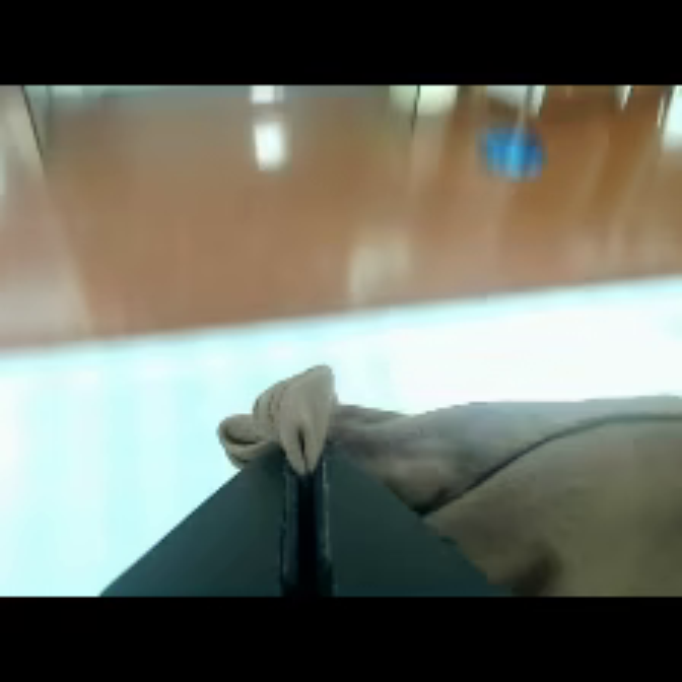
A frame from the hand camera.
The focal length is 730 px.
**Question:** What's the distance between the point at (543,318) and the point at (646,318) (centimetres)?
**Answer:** 13.5

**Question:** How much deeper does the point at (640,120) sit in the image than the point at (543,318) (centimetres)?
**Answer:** 33.4

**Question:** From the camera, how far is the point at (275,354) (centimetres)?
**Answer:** 87.7

